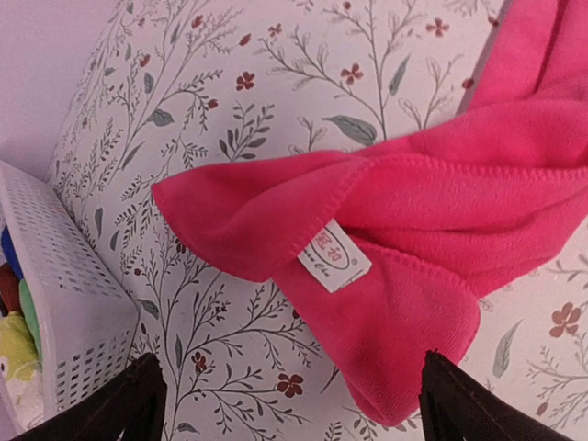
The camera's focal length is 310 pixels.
Between pixel [469, 210] and pixel [22, 186], how far is it? (Unit: centimeters) Just the number. 40.9
Order pixel [119, 127] and pixel [420, 177] by distance to the camera: which is closest? pixel [420, 177]
Which one is closer to the lens, pixel [536, 234] or pixel [136, 345], in this image? pixel [536, 234]
Distance of pixel [22, 186] from camera < 20 cm? No.
